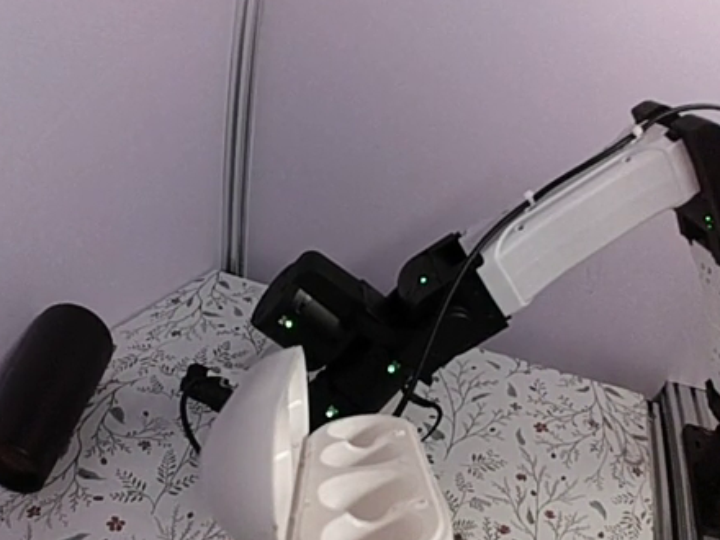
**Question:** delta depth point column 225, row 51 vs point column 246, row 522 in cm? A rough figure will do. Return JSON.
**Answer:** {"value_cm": 71}

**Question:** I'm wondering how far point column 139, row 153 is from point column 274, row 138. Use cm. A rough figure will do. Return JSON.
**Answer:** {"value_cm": 24}

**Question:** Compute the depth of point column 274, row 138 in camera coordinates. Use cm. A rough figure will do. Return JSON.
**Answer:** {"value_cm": 86}

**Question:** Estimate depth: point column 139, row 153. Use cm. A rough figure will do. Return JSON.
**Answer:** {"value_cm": 68}

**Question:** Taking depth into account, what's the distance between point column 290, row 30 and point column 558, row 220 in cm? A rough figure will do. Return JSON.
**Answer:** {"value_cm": 58}

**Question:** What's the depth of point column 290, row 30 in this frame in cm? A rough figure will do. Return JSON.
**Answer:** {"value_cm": 79}

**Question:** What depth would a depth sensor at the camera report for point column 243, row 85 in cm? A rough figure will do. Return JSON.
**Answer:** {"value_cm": 83}

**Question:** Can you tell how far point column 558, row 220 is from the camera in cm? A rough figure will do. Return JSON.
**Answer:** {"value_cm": 37}

